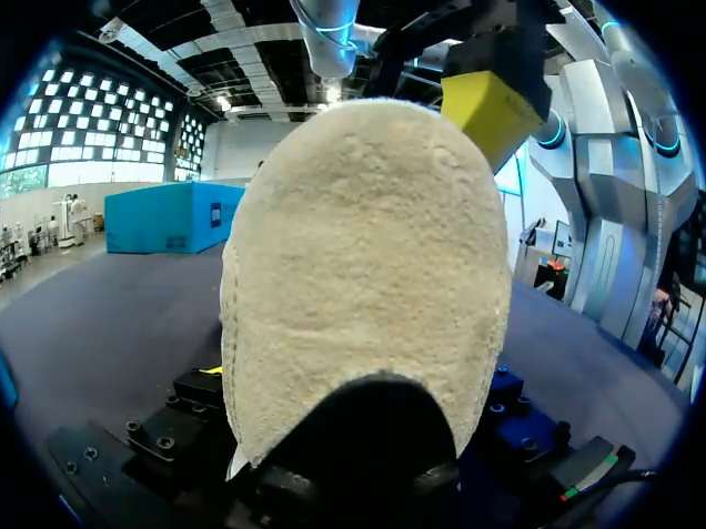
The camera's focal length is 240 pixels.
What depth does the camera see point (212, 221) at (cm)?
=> The camera is 44.2 centimeters from point (212, 221).
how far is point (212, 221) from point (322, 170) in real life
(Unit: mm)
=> Just about 507 millimeters.
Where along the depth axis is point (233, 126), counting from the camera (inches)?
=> Around 212.3 inches.
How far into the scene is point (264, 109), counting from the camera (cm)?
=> Approximately 491.3 centimeters.
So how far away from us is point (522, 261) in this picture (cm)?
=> About 244.7 centimeters.
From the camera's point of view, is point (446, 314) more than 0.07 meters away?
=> No.
